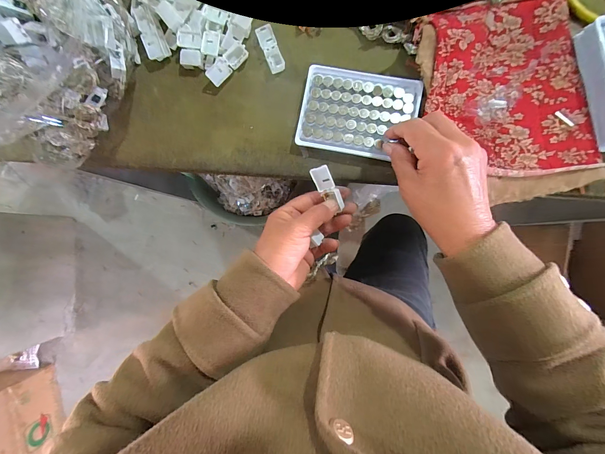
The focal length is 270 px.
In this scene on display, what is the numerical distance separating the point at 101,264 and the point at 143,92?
96.9cm

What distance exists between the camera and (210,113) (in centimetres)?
33.2

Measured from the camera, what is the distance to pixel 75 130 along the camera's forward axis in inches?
11.29

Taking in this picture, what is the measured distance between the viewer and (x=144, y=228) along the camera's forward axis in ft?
3.48

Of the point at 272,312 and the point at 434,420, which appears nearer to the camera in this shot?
the point at 434,420

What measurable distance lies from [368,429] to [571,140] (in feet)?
1.12

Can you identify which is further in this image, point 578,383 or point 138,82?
point 138,82

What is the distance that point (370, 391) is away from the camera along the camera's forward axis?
0.635ft

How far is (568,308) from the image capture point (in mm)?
209

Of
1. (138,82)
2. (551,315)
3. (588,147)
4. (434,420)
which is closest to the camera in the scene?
(434,420)

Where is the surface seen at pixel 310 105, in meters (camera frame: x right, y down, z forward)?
(0.009, -0.137, 0.311)

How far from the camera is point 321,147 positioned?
0.32m

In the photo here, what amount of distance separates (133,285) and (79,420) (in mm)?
952

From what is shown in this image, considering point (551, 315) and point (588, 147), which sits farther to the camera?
point (588, 147)

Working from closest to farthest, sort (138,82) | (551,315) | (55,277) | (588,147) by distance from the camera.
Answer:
(551,315) < (588,147) < (138,82) < (55,277)

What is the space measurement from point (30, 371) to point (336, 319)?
50.95 inches

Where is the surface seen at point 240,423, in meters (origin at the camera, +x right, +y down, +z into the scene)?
(-0.040, 0.128, 0.179)

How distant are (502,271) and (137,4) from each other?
463mm

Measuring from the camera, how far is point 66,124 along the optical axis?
0.28m

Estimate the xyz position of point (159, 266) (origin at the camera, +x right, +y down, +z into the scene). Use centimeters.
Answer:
(-55.4, 15.2, 106.3)

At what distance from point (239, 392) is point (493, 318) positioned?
213 millimetres

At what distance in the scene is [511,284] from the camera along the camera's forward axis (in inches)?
8.63

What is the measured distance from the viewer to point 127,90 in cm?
33.0
